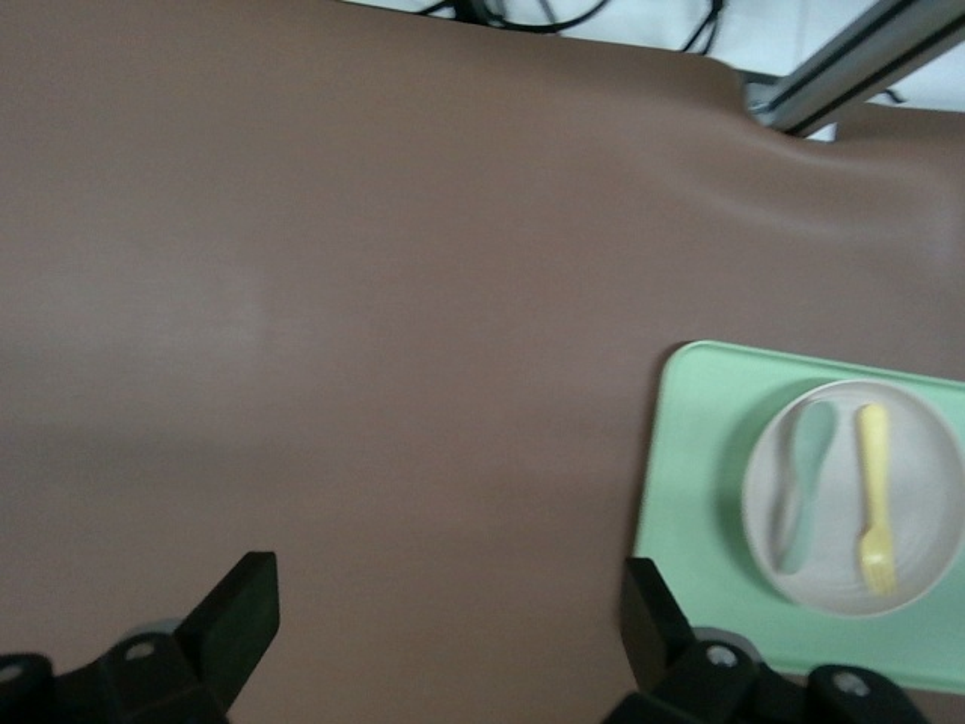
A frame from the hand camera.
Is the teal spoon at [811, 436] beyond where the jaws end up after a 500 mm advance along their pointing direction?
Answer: no
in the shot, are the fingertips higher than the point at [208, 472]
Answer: No.
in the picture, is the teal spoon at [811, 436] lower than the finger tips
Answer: No.
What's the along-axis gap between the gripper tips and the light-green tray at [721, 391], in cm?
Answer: Around 32.8 cm forward.
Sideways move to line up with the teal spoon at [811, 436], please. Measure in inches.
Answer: Estimate: 11.0 in to the right.
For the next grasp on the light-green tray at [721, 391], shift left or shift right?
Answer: The light-green tray at [721, 391]? right.
